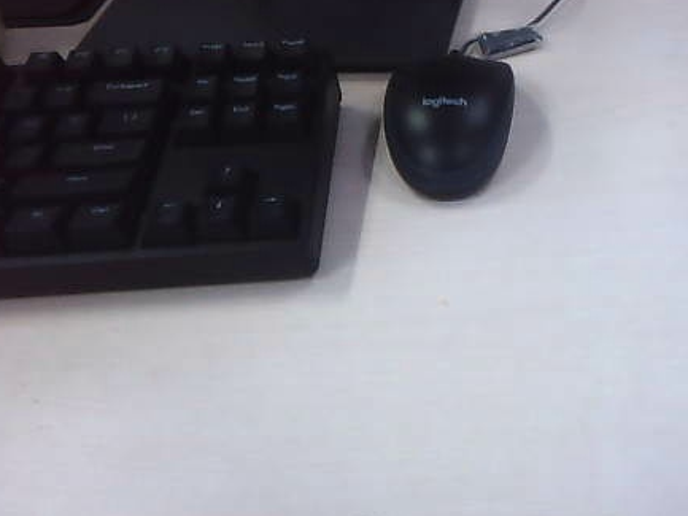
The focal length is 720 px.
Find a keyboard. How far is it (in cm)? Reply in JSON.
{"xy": [159, 165], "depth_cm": 30.9}
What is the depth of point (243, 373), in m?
0.259
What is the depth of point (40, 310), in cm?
28.7
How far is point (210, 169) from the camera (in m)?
0.305
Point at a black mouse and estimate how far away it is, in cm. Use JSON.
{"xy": [448, 105], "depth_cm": 32.2}
